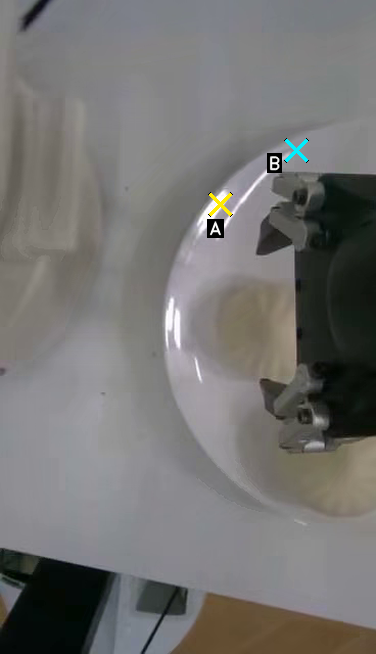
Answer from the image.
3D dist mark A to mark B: 7.3 cm.
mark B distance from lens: 26.4 cm.
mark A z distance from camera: 26.9 cm.
